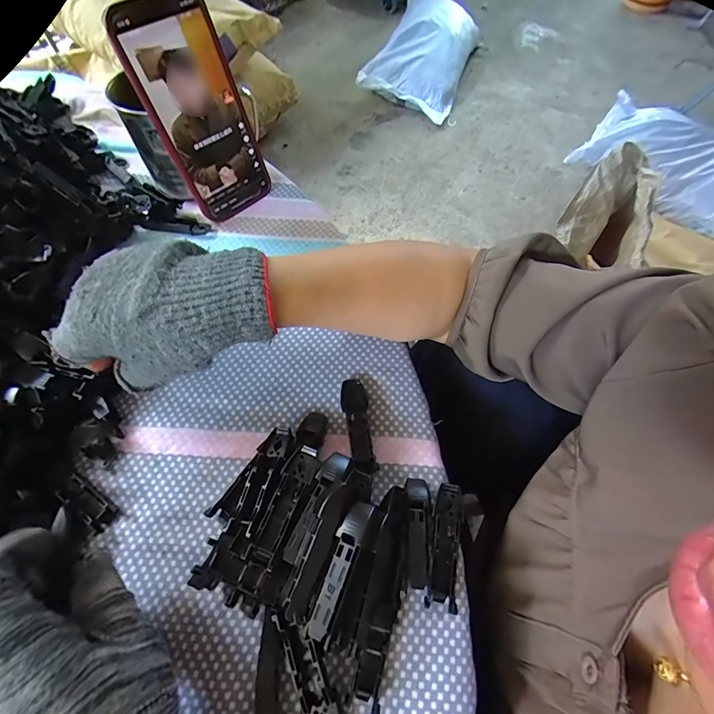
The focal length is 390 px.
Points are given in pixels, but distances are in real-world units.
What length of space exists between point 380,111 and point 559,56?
1.07 meters

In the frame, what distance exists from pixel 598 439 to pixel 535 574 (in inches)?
4.44

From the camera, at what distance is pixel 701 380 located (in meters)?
0.18

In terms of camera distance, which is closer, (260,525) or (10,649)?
(10,649)

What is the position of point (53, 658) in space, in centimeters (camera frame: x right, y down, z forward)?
(-11.5, 11.4, 15.2)

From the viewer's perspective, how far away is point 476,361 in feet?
0.97

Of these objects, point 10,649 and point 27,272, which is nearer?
point 10,649

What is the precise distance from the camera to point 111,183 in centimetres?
40.8

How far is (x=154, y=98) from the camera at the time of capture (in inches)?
11.79

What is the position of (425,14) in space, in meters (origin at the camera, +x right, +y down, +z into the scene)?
(0.342, -1.724, 1.916)

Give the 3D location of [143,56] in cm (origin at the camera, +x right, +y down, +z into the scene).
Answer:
(-15.5, -21.9, 28.3)

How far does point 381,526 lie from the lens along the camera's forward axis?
0.22m

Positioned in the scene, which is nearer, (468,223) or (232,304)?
(232,304)

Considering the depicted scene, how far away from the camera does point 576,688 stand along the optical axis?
0.22 meters

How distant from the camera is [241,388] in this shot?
0.963ft

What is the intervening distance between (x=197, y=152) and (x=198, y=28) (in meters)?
0.09

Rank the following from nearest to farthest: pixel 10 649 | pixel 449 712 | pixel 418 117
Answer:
pixel 10 649 < pixel 449 712 < pixel 418 117

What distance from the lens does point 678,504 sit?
7.30 inches

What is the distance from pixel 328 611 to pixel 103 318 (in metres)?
0.19

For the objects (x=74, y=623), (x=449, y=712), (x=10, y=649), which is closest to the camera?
(x=10, y=649)

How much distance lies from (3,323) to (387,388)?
0.27 metres

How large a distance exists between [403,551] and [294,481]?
76 millimetres

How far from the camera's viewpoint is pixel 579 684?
220 millimetres
